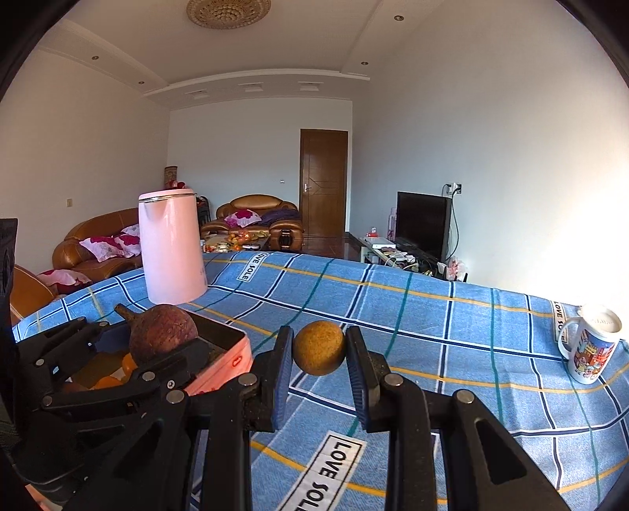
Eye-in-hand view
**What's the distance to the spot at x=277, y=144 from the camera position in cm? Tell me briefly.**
Close to 388 centimetres.

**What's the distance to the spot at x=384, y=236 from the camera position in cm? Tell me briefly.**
Close to 286 centimetres.

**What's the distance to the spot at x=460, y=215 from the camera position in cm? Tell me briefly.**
Close to 144 centimetres.

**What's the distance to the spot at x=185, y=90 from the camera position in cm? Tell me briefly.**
Close to 272 centimetres.

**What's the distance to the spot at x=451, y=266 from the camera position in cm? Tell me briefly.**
Close to 140 centimetres.

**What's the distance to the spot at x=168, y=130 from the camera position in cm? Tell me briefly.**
Close to 340 centimetres.

